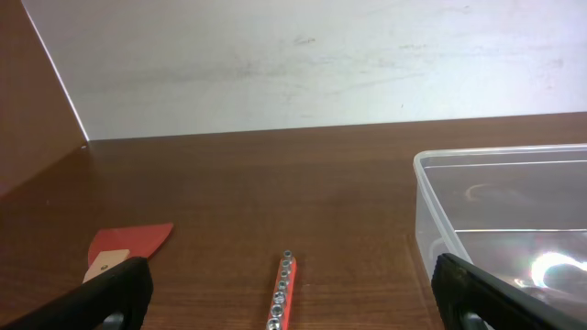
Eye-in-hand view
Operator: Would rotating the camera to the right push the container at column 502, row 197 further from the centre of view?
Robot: No
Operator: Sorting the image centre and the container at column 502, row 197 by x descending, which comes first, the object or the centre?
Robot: The object
